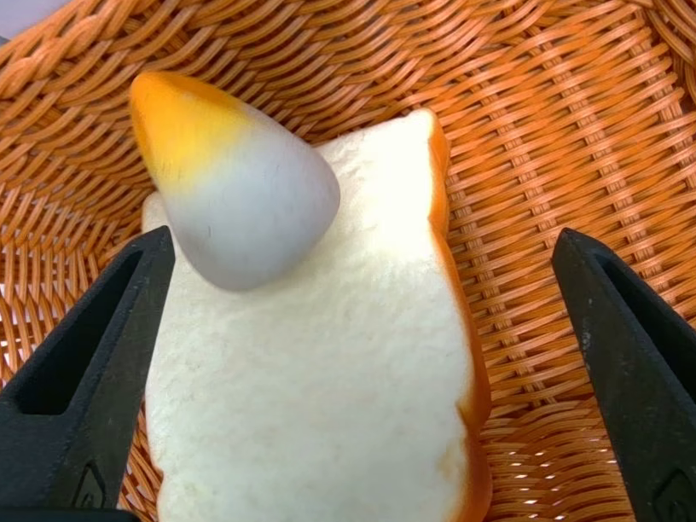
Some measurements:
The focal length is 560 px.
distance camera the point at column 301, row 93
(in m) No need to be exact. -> 0.19 meters
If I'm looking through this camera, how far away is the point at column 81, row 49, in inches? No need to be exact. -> 6 inches
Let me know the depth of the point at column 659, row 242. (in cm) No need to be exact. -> 18 centimeters
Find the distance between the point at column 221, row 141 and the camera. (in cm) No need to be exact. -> 14 centimeters
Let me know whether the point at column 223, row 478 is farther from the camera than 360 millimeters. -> No
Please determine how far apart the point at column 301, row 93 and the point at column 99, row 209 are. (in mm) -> 95 millimeters
